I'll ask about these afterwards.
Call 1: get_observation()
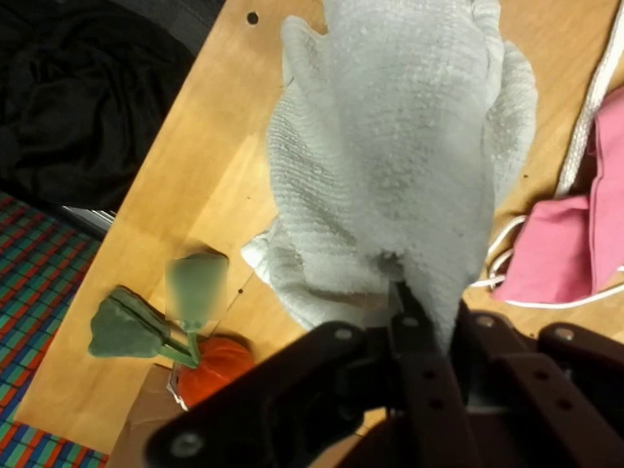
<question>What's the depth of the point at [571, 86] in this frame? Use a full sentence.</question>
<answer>Measured from the camera, the point at [571, 86] is 16 inches away.</answer>
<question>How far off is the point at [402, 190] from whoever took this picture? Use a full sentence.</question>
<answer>Relative to the camera, the point at [402, 190] sits at a depth of 6 inches.</answer>
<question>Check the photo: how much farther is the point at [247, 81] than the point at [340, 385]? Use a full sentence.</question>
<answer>The point at [247, 81] is more remote from the camera than the point at [340, 385] by 11 inches.</answer>
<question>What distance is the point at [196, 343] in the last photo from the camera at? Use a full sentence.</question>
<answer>The camera sees the point at [196, 343] in the last photo at a depth of 19 inches.</answer>
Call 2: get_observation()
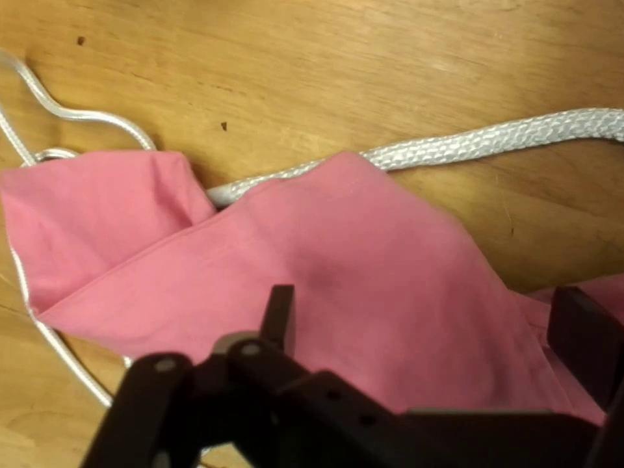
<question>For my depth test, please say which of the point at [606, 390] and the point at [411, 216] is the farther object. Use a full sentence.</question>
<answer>Between the point at [606, 390] and the point at [411, 216], the greater distance from the camera belongs to the point at [411, 216].</answer>
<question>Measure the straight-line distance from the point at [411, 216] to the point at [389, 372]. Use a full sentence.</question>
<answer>As the crow flies, the point at [411, 216] to the point at [389, 372] is 3 inches.</answer>
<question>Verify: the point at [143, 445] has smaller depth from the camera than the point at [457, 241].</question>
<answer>Yes.</answer>
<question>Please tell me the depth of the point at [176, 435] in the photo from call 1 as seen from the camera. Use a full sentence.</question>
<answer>Measured from the camera, the point at [176, 435] in the photo from call 1 is 3 inches away.</answer>
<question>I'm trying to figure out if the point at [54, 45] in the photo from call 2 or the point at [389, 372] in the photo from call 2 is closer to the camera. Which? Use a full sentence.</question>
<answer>When the point at [54, 45] in the photo from call 2 and the point at [389, 372] in the photo from call 2 are compared by distance to the camera, the closer is the point at [389, 372] in the photo from call 2.</answer>
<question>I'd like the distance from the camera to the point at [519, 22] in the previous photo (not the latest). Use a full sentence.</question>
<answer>In camera coordinates, the point at [519, 22] in the previous photo (not the latest) has a depth of 15 inches.</answer>
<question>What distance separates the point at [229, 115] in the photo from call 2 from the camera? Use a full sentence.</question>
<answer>The camera depth at the point at [229, 115] in the photo from call 2 is 10 inches.</answer>
